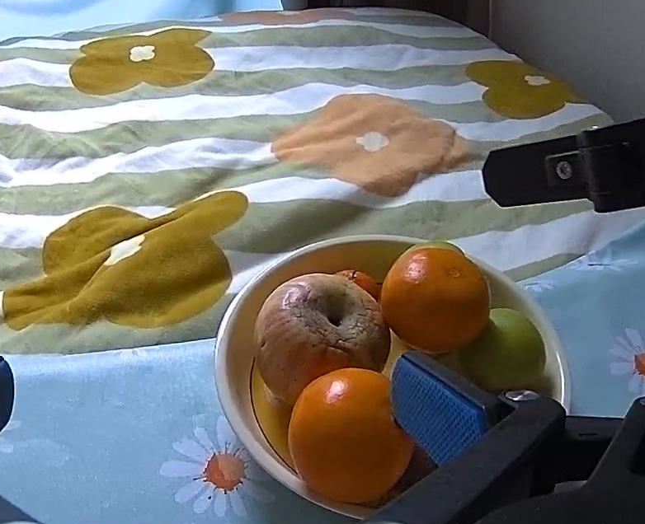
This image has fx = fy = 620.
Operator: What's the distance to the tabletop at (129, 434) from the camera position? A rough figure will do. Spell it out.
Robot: Twelve inches.
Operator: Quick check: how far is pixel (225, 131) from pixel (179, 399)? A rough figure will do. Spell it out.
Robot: Twenty-five inches.
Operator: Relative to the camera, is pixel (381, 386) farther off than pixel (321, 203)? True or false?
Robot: False.
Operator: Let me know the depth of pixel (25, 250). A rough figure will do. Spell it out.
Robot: Twenty-seven inches.
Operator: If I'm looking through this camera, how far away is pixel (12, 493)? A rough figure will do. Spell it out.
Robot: Eleven inches.
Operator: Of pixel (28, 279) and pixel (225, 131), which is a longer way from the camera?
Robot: Pixel (225, 131).
